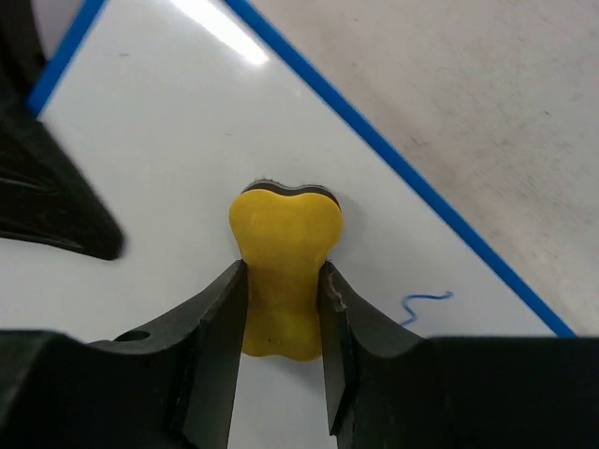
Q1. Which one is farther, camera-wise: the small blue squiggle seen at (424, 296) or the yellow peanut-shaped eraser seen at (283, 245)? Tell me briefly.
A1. That would be the small blue squiggle.

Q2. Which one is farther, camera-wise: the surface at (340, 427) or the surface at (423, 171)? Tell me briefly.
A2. That would be the surface at (423, 171).

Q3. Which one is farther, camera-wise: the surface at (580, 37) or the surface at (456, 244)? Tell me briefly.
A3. That would be the surface at (580, 37).

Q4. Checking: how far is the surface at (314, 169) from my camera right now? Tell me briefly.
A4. The camera is 5.6 inches from the surface at (314, 169).

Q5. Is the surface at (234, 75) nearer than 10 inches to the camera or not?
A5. yep

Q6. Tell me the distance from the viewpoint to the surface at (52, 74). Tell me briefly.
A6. Looks like 5.2 inches.

